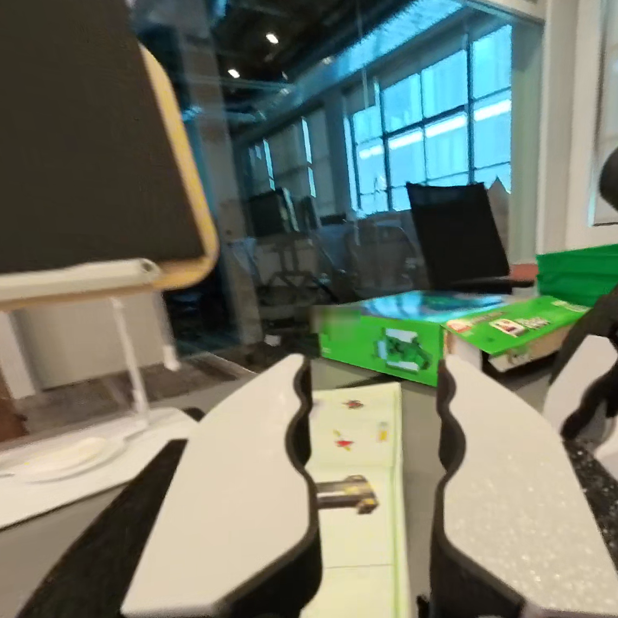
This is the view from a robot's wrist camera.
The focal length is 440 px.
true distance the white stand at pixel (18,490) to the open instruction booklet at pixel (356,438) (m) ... 0.282
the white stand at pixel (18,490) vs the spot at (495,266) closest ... white stand at pixel (18,490)
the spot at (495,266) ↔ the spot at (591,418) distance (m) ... 1.454
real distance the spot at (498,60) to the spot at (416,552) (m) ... 5.295
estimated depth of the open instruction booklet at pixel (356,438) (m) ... 0.382
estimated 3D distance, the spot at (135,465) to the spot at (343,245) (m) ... 4.199
